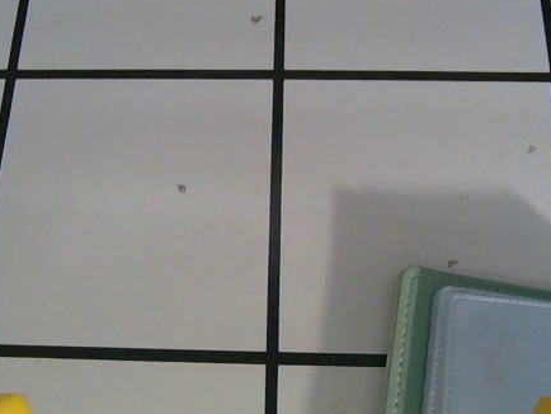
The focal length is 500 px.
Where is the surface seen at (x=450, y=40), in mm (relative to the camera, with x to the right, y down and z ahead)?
(64, -61, 189)

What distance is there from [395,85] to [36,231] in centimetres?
13.6

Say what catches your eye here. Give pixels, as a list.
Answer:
- wallet [526, 410]

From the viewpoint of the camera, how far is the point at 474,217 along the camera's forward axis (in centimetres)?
16.8

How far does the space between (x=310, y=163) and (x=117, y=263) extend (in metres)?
0.074

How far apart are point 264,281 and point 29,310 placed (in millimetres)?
78

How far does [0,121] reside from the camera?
7.21 inches

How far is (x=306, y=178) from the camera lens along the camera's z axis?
17.4 centimetres

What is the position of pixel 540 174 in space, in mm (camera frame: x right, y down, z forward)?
(90, -11, 172)

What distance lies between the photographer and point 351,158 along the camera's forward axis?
0.175 m

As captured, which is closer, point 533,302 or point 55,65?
point 533,302

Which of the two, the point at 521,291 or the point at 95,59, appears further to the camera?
the point at 95,59

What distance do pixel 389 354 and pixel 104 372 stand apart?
9.0cm

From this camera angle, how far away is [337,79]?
0.185m

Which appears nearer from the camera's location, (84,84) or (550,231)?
(550,231)

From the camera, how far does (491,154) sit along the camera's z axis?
0.175 metres

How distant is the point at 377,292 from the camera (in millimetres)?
161

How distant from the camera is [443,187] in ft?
0.562
